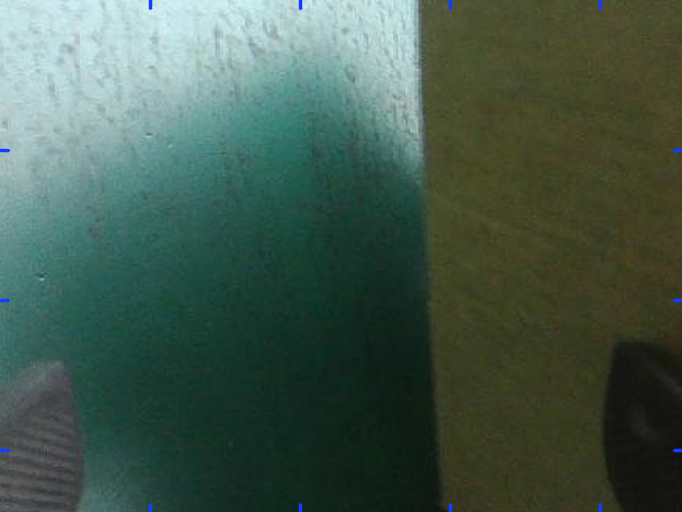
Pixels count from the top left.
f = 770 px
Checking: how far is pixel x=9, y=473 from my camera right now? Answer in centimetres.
9.9
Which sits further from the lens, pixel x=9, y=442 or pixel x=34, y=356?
pixel x=34, y=356
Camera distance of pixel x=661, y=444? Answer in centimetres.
10.4
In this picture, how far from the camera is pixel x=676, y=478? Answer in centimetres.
10.0
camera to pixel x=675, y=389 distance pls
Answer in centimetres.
10.0
